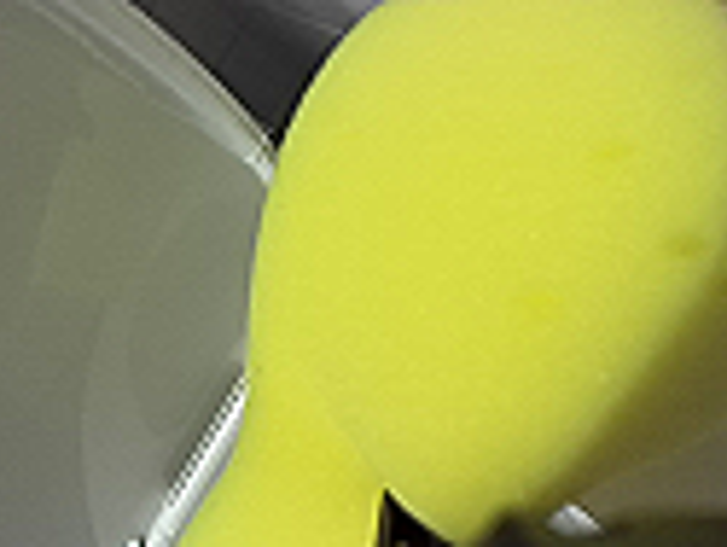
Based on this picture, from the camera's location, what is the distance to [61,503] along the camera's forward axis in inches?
11.49

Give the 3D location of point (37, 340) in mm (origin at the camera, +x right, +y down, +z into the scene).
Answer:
(-164, 34, 251)

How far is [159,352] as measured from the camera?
0.937 ft

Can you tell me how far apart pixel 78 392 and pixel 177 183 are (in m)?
0.128

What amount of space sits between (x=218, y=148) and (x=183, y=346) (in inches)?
4.54

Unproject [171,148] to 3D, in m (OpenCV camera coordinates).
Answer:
(-0.093, -0.061, 0.245)

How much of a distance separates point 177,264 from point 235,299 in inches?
1.59

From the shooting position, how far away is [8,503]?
0.277m

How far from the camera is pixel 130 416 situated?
29.2 centimetres

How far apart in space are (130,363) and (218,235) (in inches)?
3.44

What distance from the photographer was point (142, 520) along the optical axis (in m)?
0.322

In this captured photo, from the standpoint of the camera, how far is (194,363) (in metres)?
0.298

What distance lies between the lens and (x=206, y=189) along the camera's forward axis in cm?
26.0

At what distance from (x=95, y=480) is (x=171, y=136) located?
208 mm

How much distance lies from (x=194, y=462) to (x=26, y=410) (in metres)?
0.100

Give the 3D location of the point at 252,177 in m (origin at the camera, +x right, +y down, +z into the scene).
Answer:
(-0.059, -0.051, 0.269)

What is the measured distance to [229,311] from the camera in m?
0.296

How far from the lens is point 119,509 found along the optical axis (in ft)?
1.019
